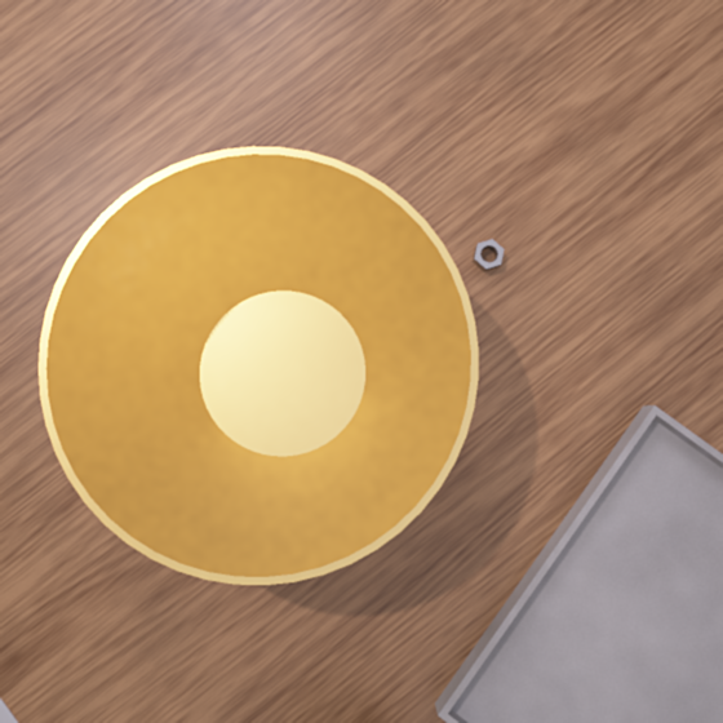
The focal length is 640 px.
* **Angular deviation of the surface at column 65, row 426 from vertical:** 20°
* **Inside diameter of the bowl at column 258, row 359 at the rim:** 15.4 cm
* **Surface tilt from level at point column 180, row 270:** 61°
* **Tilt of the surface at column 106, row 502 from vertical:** 21°
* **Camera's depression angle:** 85°
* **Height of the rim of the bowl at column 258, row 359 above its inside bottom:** 7.1 cm
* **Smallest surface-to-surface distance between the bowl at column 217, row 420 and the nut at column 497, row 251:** 5.3 cm
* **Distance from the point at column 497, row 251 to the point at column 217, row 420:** 15.5 cm
